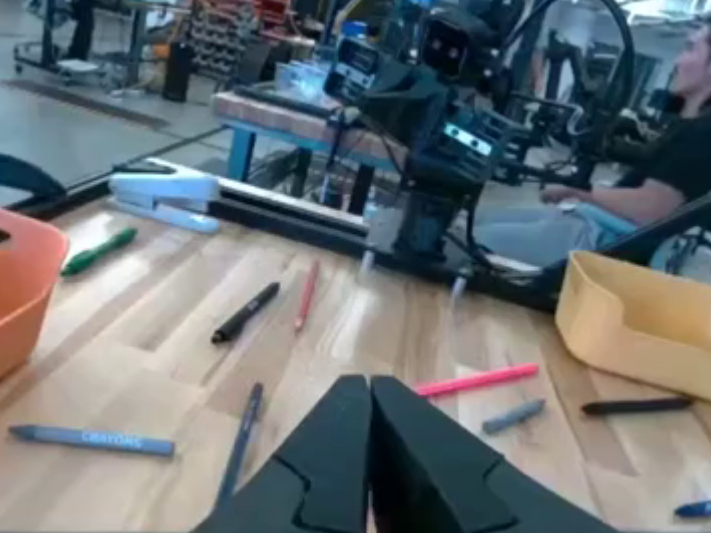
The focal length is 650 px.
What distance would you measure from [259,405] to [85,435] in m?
0.116

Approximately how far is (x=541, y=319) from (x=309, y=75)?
166.0 centimetres

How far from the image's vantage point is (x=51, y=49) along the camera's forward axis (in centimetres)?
477.8

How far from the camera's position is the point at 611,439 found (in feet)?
1.676

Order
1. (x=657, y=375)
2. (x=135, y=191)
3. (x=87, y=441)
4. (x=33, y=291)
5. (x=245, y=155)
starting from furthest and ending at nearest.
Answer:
(x=245, y=155) > (x=135, y=191) > (x=657, y=375) > (x=33, y=291) > (x=87, y=441)

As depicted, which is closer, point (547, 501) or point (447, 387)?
point (547, 501)

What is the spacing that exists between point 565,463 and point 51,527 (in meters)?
0.336

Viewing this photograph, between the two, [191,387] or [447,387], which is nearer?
[191,387]

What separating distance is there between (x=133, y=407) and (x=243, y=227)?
1.300 feet

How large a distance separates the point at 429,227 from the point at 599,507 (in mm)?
395

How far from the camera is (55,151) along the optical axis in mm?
3571

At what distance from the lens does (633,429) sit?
1.761ft

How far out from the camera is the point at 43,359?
1.326 feet

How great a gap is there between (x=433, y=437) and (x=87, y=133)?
4474mm

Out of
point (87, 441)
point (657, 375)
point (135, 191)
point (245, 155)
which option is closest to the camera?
point (87, 441)

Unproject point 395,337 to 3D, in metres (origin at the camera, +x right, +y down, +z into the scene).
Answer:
(0.035, 0.064, 0.583)

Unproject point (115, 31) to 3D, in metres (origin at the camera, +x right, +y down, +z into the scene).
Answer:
(-1.879, -1.830, 5.016)

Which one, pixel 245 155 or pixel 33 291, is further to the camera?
pixel 245 155

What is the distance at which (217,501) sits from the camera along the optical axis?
328mm

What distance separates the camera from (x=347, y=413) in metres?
0.086

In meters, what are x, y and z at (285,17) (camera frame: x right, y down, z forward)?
(-0.484, -1.685, 4.444)

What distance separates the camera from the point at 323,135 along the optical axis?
1787 mm

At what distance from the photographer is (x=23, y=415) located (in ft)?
1.145
